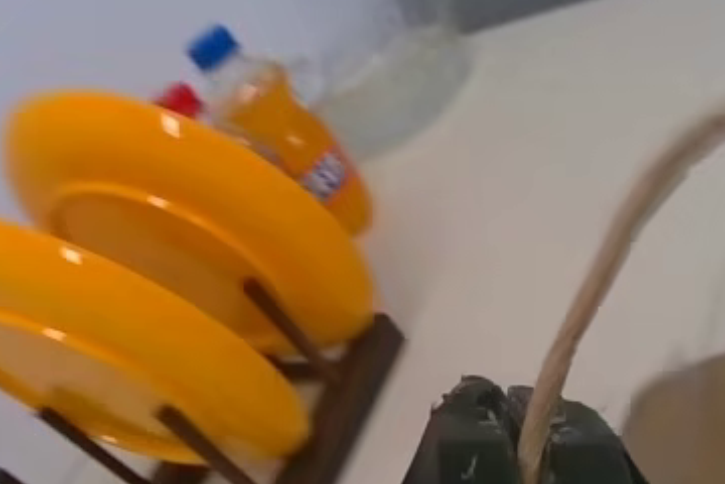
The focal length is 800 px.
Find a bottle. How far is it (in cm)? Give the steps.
Pixel: (256, 101)
Opposite edges: (190, 49), (367, 191)
Size in pixels = sqrt((367 - 190)^2 + (191 - 49)^2) = 227 px
True size ≈ 13.9 cm
Distance from the camera = focal length * true size / size in pixels = 800 * 13.9 / 227 = 49.0 cm
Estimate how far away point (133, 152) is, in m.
0.315
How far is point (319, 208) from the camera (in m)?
0.331
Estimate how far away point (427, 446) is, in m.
0.079
